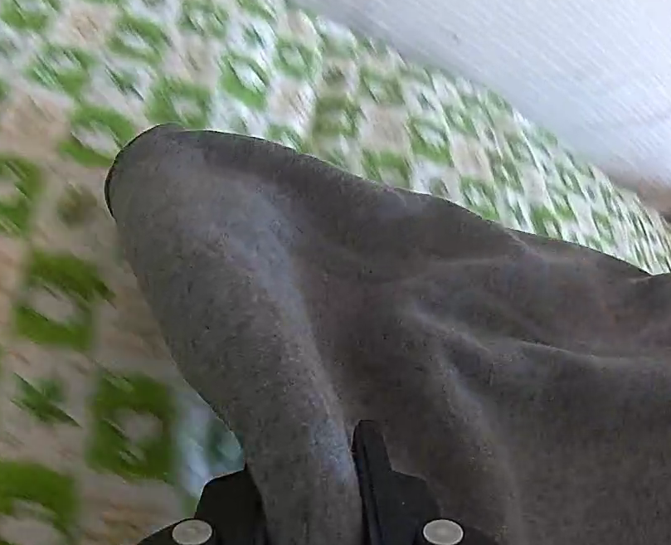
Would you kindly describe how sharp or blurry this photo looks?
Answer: The photo is somewhat soft, with noticeable blur in the patterned background.
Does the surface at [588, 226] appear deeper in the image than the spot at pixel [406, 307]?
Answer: yes
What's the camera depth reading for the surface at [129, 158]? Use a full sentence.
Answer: Along the camera's viewing axis, the surface at [129, 158] is 17.1 centimetres out.
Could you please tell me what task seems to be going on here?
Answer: Gripping or moving a grey cloth
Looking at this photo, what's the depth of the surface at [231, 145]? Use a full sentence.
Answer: The surface at [231, 145] has a depth from the camera of 18.3 centimetres.
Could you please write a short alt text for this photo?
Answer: A black gripper at a piece of grey fabric above a green-and-white patterned cloth.
